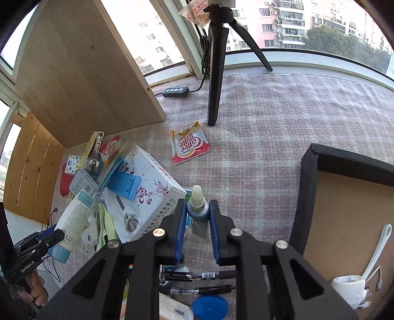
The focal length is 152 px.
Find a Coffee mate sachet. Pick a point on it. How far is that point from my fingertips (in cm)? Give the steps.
Where the fingertips would meet: at (198, 206), depth ~ 12.9 cm
Coffee mate sachet: at (188, 145), depth ~ 24.5 cm
Forward = object depth - fingertip depth = 24.5 - 12.9 = 11.6 cm
Right of the fingertips ~ -1.4 cm
Down from the fingertips ~ -6.7 cm
Total distance = sqrt(forward**2 + right**2 + down**2) = sqrt(11.6**2 + (-1.4)**2 + (-6.7)**2) = 13.5 cm
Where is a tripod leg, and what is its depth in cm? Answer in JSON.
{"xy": [216, 74], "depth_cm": 18.4}
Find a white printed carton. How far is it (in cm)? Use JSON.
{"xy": [147, 192], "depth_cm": 18.8}
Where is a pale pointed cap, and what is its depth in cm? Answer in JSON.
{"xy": [197, 199], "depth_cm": 10.4}
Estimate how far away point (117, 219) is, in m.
0.196
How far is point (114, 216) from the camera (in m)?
0.201
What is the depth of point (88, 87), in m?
0.222
